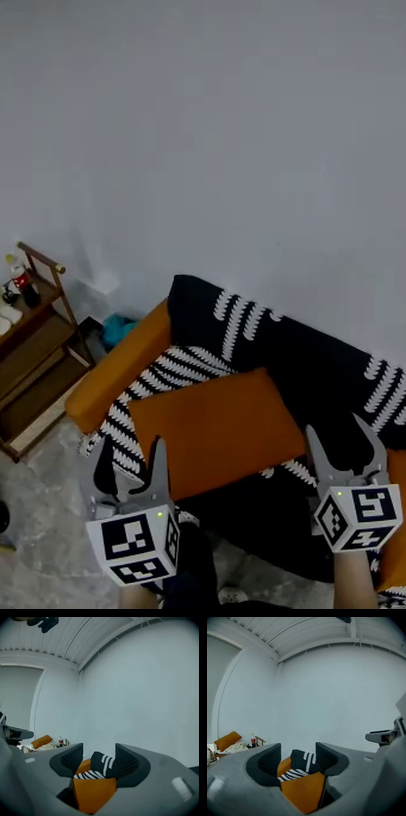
> Kindly provide the distance between pixel <266, 679> and pixel <255, 722>. I need it in centimetres. No need to be exact. Leave out the unit.
95
> What distance separates pixel <334, 734> from the camera, in centimetres? No need to be exact. Leave out the unit.
69
> How far away from the viewer does pixel <314, 753> sit, in centimetres? No need to be exact. Leave out the unit.
74
> Say the depth of pixel <255, 722>. I need it in centimetres. No need to be exact. Leave out the unit.
84
> Let me check the distance from pixel <257, 729> to pixel <314, 753>. I need it in centimetres. No need to be exact. Leave out the unit.
106
> Who is nearer to the camera, pixel <266, 679> or pixel <350, 726>?
pixel <350, 726>
> What is the depth value of pixel <257, 729>, in centimetres? No need to be exact. Leave out the unit.
86
